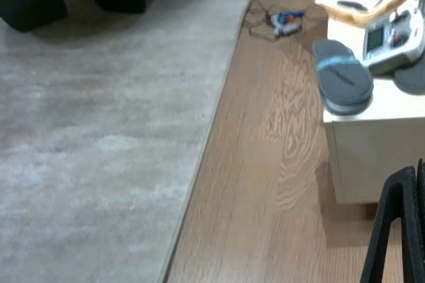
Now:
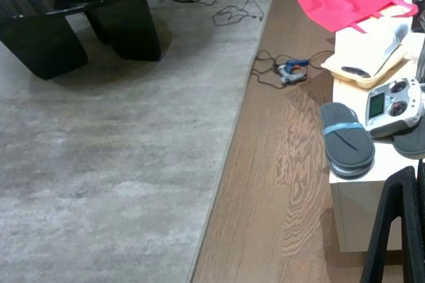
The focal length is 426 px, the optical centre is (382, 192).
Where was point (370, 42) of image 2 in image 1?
out of view
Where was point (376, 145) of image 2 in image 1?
[375, 82]
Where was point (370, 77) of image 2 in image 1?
[367, 11]
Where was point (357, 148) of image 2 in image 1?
[354, 82]
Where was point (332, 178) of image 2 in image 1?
[326, 116]
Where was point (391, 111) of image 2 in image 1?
[391, 44]
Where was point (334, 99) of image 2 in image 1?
[329, 37]
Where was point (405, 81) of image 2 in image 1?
[406, 13]
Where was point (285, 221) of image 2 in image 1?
[278, 175]
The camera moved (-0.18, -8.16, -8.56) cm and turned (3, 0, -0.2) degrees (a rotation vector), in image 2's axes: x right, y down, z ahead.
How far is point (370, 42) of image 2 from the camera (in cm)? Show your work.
In image 1: out of view, so can't triangulate
Estimated depth ≈ 128.8 cm
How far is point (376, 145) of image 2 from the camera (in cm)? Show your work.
In image 1: (375, 82)
Lens distortion: small
Corrected for the turn = (375, 82) rotated by (-3, 0, 0.2) degrees = (375, 105)
Shift in y = 105 − 145 = -40 px
Pixels from centre = 105 − 192 = -87 px
Depth = (focal length × move down − pixels from centre × move ahead) ÷ shift = (426 × (-8.16) − (-87) × (-8.56)) ÷ (-40) = (-3476.16 − 744.72) ÷ (-40) = -4220.88 ÷ (-40) = 105.5 cm
